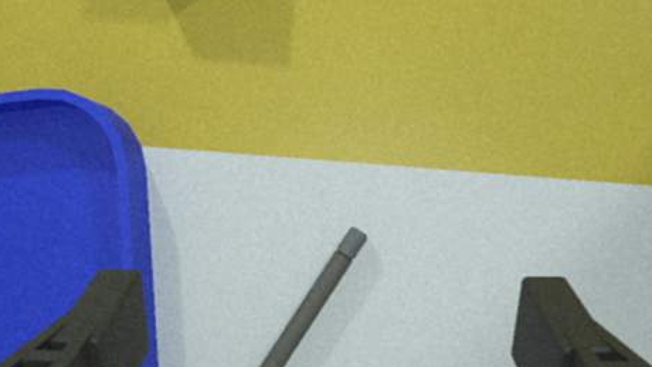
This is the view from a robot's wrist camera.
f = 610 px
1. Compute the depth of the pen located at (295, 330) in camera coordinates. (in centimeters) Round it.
21 cm or so.
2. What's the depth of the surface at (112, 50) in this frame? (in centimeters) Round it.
About 23 cm from the camera.
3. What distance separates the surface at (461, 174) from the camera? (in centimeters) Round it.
Close to 21 cm.
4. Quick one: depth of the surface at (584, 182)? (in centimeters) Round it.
I'd say 21 cm.
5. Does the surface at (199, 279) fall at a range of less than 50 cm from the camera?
yes
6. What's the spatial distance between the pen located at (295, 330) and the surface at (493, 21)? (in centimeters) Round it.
Estimated: 13 cm.
